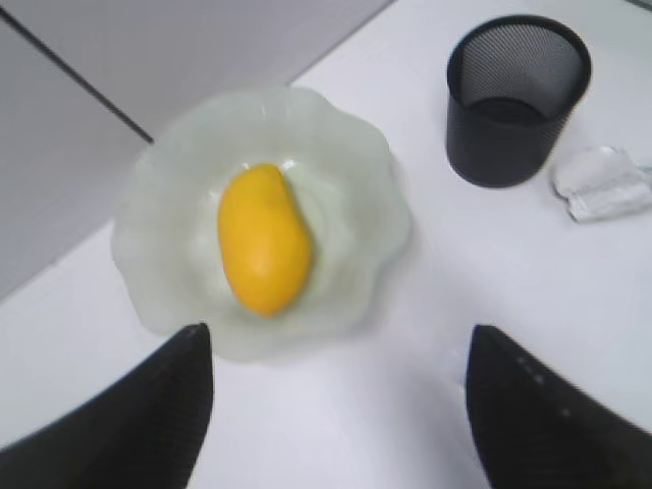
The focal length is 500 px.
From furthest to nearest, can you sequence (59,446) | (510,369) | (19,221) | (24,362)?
(24,362)
(19,221)
(510,369)
(59,446)

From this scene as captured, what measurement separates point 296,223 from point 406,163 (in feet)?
0.356

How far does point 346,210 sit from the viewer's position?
40.1cm

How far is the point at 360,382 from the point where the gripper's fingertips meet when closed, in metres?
0.255

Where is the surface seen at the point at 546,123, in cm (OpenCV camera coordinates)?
(12.6, -5.9, 28.8)

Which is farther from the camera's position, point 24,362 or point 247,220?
point 24,362

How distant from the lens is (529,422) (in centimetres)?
8.7

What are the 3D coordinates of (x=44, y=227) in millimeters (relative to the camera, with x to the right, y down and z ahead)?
(-227, 0, 408)

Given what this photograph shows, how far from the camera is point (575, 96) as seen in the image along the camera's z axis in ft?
0.982

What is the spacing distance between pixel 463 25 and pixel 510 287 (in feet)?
0.754

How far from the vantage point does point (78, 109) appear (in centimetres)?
35.4

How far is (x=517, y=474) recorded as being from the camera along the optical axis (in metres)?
0.092

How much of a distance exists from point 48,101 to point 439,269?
0.296m

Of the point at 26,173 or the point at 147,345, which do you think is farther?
the point at 147,345

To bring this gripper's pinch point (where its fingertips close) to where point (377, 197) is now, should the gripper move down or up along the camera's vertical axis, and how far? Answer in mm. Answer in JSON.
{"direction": "up", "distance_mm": 54}

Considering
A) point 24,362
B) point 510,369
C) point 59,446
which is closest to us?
point 59,446

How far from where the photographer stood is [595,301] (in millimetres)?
345

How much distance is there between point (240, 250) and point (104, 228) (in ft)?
0.516

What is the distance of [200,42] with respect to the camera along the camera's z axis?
365mm

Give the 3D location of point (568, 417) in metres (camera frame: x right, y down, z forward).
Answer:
(0.038, 0.030, 0.079)

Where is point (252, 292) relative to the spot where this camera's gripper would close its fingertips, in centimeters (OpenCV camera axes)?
(-5.4, 1.4, 23.2)

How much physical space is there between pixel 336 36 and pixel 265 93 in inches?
3.77

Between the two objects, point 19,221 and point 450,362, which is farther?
point 19,221

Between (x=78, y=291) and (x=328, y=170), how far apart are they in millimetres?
238

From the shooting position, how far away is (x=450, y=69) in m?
0.312

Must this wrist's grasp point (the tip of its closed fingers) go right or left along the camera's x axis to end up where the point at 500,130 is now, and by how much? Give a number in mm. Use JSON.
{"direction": "right", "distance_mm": 101}

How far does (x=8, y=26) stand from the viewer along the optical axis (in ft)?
0.951
